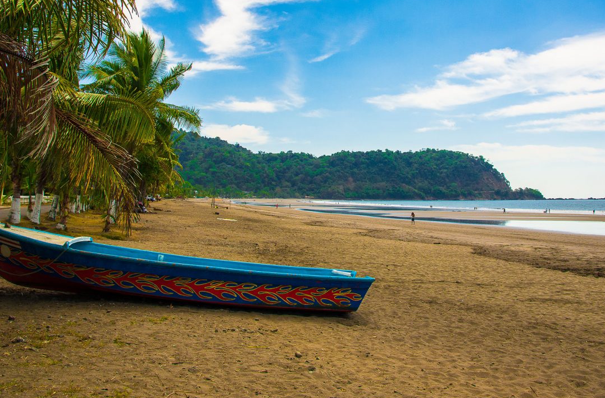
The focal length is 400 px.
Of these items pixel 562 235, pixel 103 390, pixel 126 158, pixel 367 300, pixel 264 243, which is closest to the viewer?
pixel 103 390

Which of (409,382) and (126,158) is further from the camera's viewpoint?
(126,158)

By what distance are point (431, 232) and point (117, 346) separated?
67.4ft

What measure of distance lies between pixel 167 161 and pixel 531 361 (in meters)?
19.9

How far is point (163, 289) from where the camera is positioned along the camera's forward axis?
18.4 feet

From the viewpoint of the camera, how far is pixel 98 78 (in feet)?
43.0

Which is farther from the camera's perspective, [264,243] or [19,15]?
[264,243]

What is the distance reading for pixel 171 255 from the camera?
21.4ft

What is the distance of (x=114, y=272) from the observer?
538cm

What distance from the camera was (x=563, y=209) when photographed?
68.4 meters

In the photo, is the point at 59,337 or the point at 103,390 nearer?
the point at 103,390

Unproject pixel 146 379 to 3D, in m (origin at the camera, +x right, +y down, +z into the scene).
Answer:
(-1.42, 1.64, 3.58)

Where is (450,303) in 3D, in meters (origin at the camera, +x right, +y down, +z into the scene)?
(2.70, 1.93, 7.31)

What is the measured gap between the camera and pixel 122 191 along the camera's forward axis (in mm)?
5365

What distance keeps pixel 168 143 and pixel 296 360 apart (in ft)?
60.3

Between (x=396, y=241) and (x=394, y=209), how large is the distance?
47419 mm

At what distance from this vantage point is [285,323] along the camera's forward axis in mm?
5664

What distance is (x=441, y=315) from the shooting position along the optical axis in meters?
6.65

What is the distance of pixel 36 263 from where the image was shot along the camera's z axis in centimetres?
521

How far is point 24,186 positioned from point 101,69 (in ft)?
21.5

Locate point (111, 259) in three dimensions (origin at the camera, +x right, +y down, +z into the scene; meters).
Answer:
(-2.58, 0.82, 5.29)

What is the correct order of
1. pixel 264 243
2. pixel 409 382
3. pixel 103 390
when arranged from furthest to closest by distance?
pixel 264 243, pixel 409 382, pixel 103 390

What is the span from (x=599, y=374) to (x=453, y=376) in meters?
1.83
